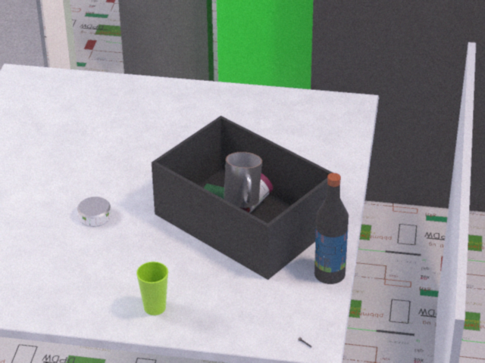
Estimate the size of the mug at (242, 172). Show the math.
Physical size: about 13.9 cm
Opposite edges: (240, 207), (244, 152)
Size in the image = sqrt((244 - 240)^2 + (207 - 152)^2) = 55 px
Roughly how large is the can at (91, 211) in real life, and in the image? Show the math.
Physical size: about 8.4 cm
Opposite edges: (77, 211), (111, 211)
Size in the image = 111 - 77 = 34 px
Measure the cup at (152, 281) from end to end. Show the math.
Physical size: about 12.5 cm
Opposite edges: (152, 262), (152, 314)
Size in the image = 314 - 262 = 52 px
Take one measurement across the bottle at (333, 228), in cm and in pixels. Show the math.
Physical size: about 7.4 cm
Opposite edges: (316, 227), (348, 229)
Size in the image = sqrt((348 - 316)^2 + (229 - 227)^2) = 32 px
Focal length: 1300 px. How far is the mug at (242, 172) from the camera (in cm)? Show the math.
Depth = focal length * physical size / size in the image = 1300 * 13.9 / 55 = 328.5 cm
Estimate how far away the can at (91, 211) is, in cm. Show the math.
Depth = focal length * physical size / size in the image = 1300 * 8.4 / 34 = 321.2 cm
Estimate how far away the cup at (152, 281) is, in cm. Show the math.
Depth = focal length * physical size / size in the image = 1300 * 12.5 / 52 = 312.5 cm
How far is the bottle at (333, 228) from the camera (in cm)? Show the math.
Depth = focal length * physical size / size in the image = 1300 * 7.4 / 32 = 300.6 cm
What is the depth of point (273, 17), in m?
4.577
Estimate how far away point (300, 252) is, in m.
3.202
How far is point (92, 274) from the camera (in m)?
3.153
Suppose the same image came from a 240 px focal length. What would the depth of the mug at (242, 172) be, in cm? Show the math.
Depth = focal length * physical size / size in the image = 240 * 13.9 / 55 = 60.7 cm
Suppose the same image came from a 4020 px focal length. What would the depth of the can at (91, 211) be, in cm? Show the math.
Depth = focal length * physical size / size in the image = 4020 * 8.4 / 34 = 993.2 cm
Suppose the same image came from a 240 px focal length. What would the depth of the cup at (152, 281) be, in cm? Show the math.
Depth = focal length * physical size / size in the image = 240 * 12.5 / 52 = 57.7 cm
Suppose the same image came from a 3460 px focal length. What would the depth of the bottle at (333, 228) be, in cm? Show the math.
Depth = focal length * physical size / size in the image = 3460 * 7.4 / 32 = 800.1 cm
